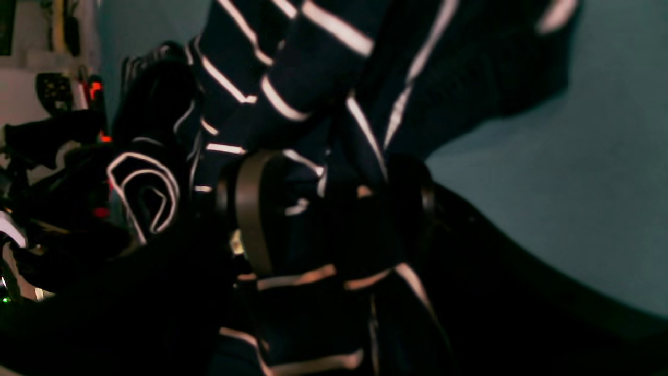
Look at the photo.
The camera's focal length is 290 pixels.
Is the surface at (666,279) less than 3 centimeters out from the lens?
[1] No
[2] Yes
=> [1]
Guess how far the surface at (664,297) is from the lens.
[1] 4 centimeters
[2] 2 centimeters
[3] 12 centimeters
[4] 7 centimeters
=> [4]
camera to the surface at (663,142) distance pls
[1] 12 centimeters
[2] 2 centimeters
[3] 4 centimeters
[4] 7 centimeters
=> [4]
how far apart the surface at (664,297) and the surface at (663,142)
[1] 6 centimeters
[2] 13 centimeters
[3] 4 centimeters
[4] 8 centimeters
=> [3]
